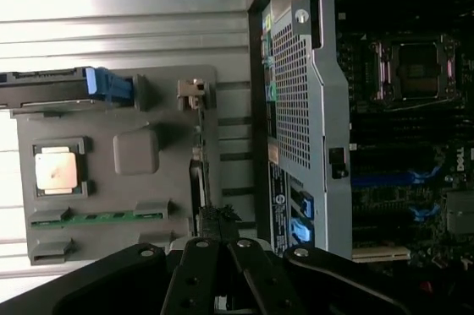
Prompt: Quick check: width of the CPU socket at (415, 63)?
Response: 8.6 cm.

